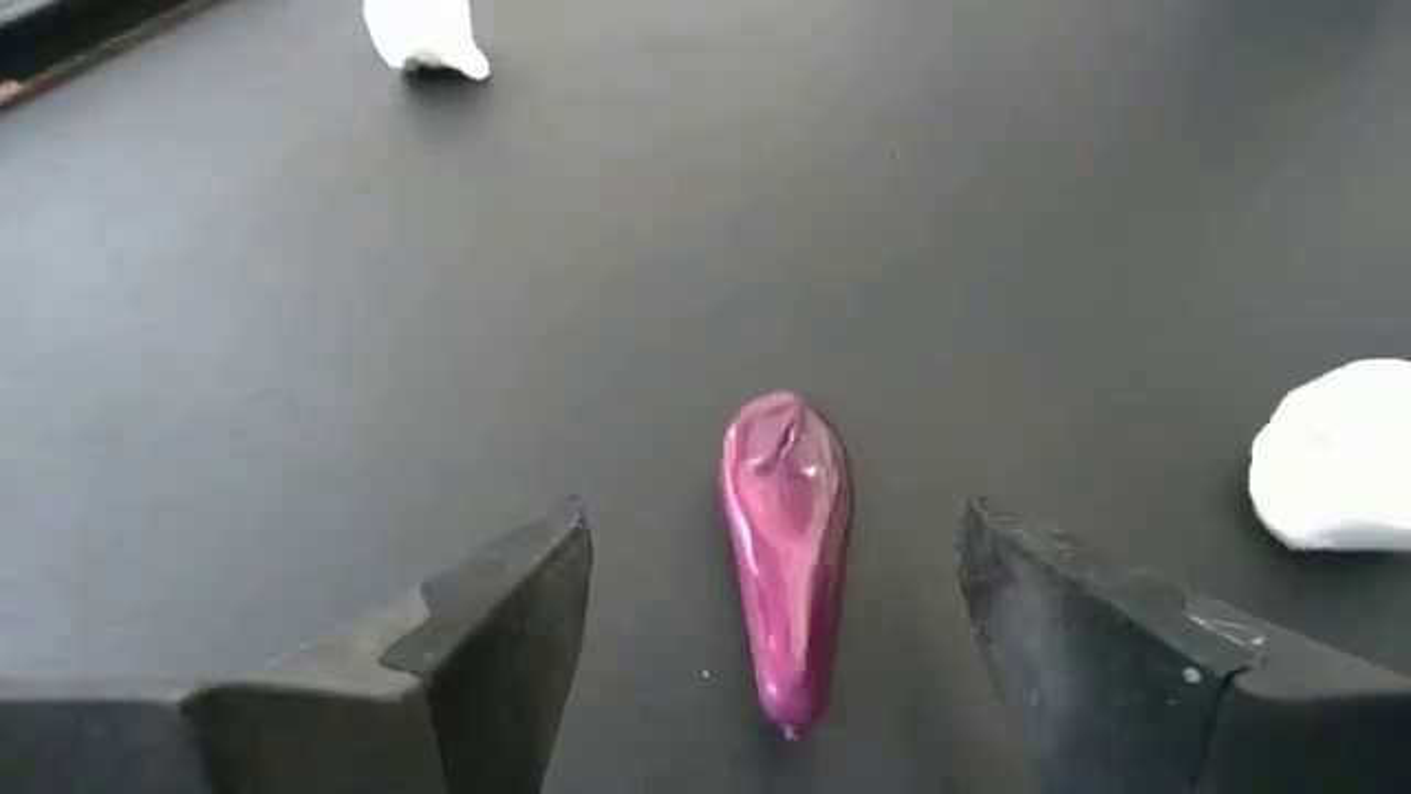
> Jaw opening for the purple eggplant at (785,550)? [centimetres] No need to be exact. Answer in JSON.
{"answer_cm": 2}
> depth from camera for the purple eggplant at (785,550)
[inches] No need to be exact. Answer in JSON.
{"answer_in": 5}
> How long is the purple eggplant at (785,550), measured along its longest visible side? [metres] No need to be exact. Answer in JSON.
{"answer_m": 0.06}
